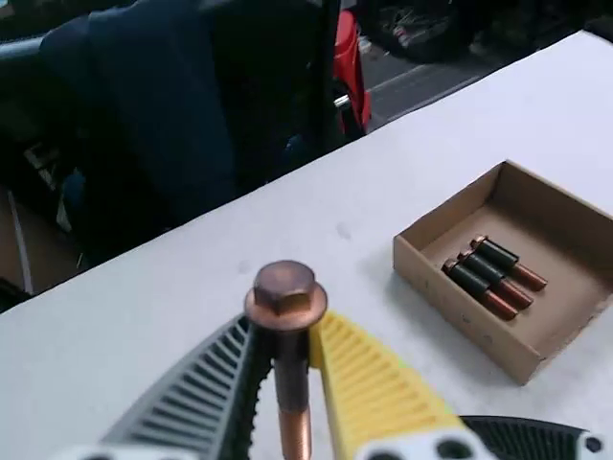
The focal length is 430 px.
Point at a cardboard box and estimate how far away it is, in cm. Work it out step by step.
Pixel: (558, 235)
Edges: (451, 323), (573, 196)
Size in the image = √((573 − 451)² + (323 − 196)²) = 176 px
Real size ≈ 17.1 cm
Depth = focal length × real size / size in the image = 430 × 17.1 / 176 = 41.8 cm
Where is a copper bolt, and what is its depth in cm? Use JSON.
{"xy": [285, 302], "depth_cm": 11.5}
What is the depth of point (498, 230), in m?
0.47
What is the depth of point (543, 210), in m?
0.45
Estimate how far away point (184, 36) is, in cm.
56.0
